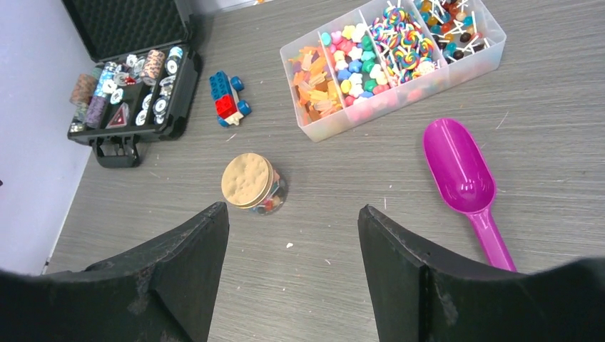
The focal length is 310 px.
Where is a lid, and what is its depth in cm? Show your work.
Location: (246, 182)
Opposite edges: (231, 203), (262, 157)
Size in pixels = sqrt((262 - 231)^2 + (203 - 157)^2) = 55 px
Physical size ≈ 8.0 cm
Depth = focal length * physical size / size in pixels = 310 * 8.0 / 55 = 45.1 cm
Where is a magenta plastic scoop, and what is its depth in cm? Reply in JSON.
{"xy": [465, 182], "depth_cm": 35.3}
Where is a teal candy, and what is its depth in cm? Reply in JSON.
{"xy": [326, 39], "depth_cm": 51.0}
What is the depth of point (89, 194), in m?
0.708
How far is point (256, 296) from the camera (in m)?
0.459
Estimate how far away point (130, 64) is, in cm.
70.4
